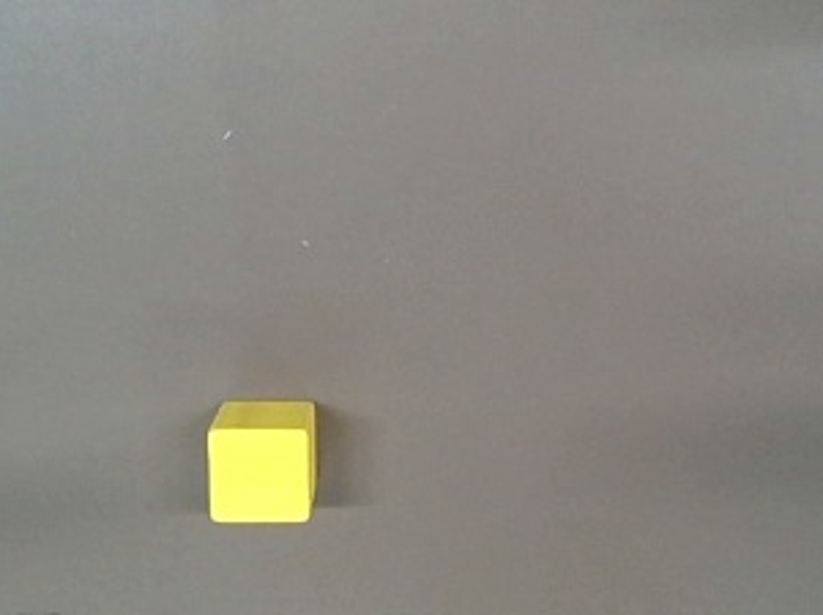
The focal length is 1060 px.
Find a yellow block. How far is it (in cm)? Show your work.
Position in the image: (263, 438)
Opposite edges: (262, 403), (262, 520)
Apparent size = 520 - 403 = 117 px
True size ~ 6.0 cm
Distance = focal length * true size / apparent size = 1060 * 6.0 / 117 = 54.4 cm
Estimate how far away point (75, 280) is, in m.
0.56
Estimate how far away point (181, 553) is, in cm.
58.7
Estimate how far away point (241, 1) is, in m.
0.53
